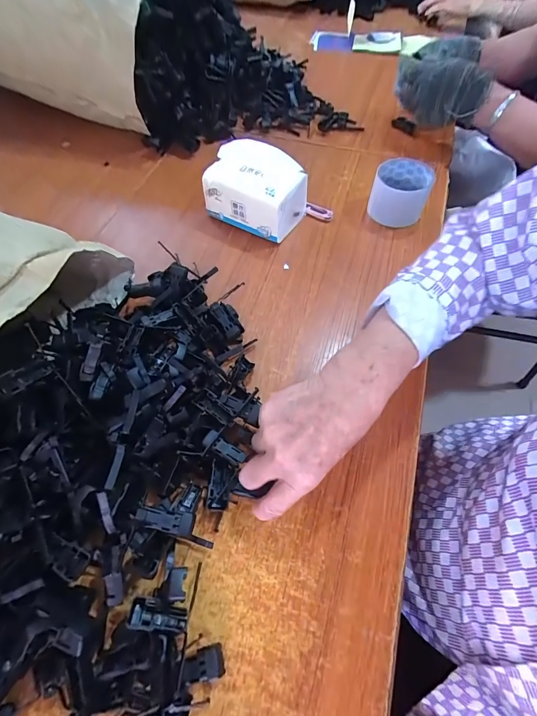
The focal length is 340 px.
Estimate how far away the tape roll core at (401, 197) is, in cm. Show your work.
Endpoints: (411, 158), (388, 227)
Physical span ≈ 11.3 cm
Span in the image = √((411 − 388)² + (227 − 158)²) = 73 px
Distance = focal length × physical span ÷ span in the image = 340 × 11.3 ÷ 73 = 52.6 cm
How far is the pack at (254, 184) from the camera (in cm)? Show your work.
Endpoints: (203, 172), (304, 214)
Physical span ≈ 16.6 cm
Span in the image = √((304 − 203)² + (214 − 172)²) = 109 px
Distance = focal length × physical span ÷ span in the image = 340 × 16.6 ÷ 109 = 51.8 cm
